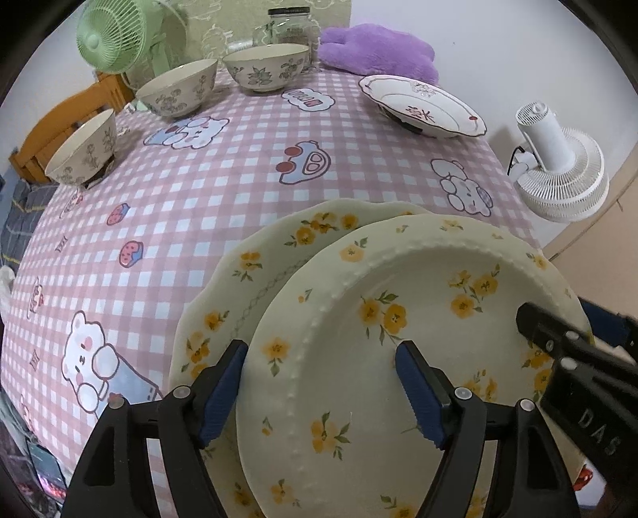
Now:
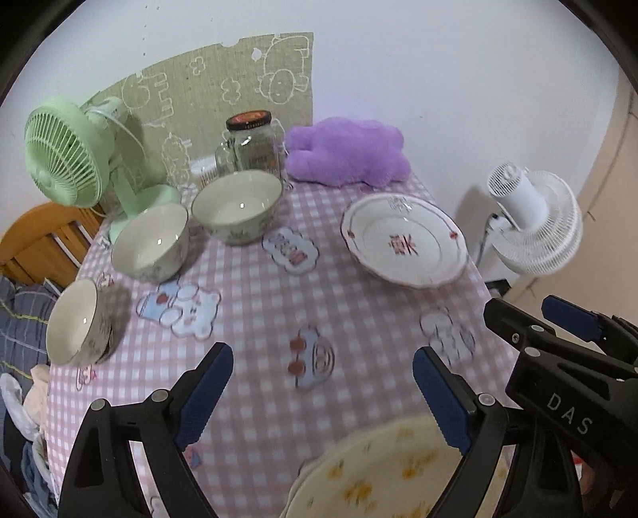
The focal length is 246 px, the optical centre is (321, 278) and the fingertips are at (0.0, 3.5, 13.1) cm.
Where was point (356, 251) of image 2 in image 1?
[370, 94]
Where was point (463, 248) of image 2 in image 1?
[481, 126]
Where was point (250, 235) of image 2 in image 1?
[271, 78]
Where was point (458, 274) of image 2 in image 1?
[474, 136]
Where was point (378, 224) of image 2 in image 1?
[398, 96]
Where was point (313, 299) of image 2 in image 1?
[320, 126]
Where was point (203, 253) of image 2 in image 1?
[222, 101]
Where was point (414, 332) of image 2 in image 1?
[424, 167]
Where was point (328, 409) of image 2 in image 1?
[310, 204]
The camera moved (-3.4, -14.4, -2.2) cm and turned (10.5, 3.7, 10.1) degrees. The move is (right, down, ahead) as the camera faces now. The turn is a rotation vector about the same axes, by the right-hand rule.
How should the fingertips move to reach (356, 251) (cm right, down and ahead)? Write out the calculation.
Match in image 1: (370, 94)
Lens distortion: too large to triangulate
Depth ~ 28.2 cm
Right of the camera = (x - centre x) * depth / focal length = (356 - 321) * 28.2 / 246 = 4.0 cm
Down from the camera = (y - centre y) * depth / focal length = (251 - 278) * 28.2 / 246 = -3.1 cm
From the fingertips = (right, down, depth) - fingertips = (4.0, -3.1, 28.2) - (0.0, 3.5, 13.1) = (4.0, -6.6, 15.1) cm
Between the fingers? no
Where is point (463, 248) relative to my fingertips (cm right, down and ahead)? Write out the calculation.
Match in image 1: (481, 126)
Lens distortion: too large to triangulate
Depth ~ 29.1 cm
Right of the camera ~ 19.1 cm
Down from the camera ~ -4.1 cm
From the fingertips = (right, down, depth) - fingertips = (19.1, -4.1, 29.1) - (0.0, 3.5, 13.1) = (19.1, -7.6, 16.0) cm
Between the fingers? no
